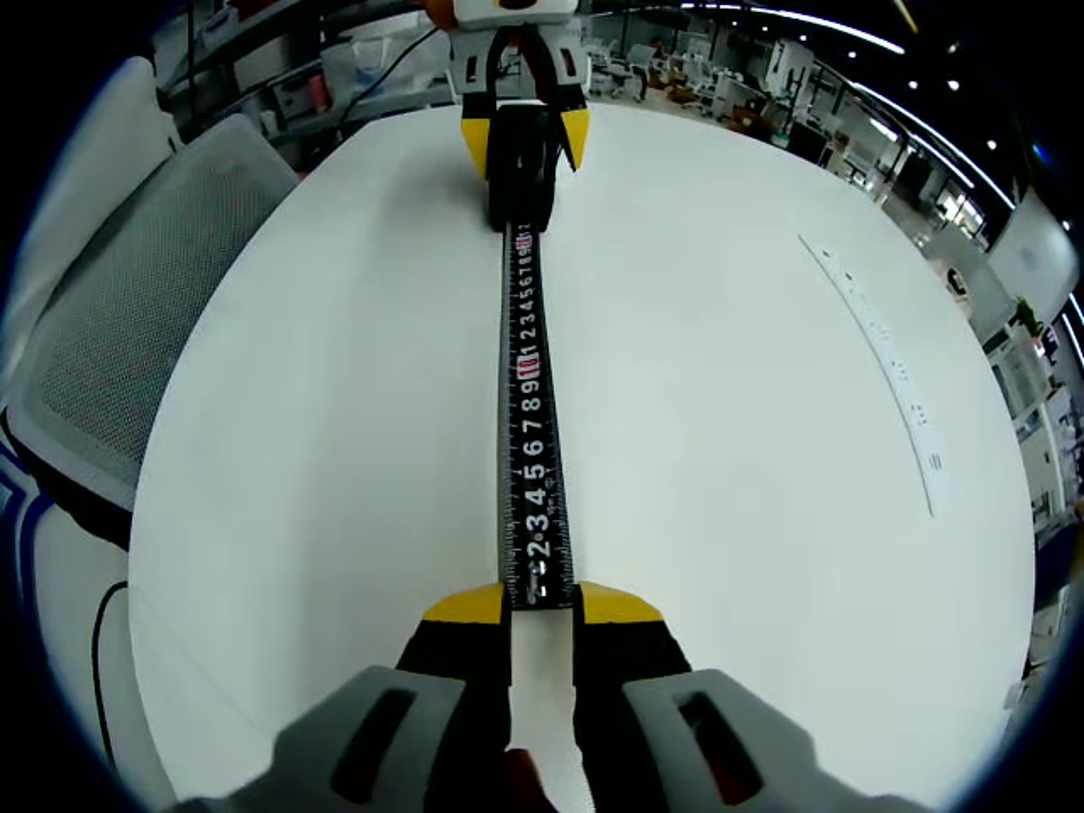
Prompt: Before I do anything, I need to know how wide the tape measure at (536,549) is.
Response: About 2.3 cm.

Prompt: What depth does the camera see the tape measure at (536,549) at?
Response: About 11.8 cm.

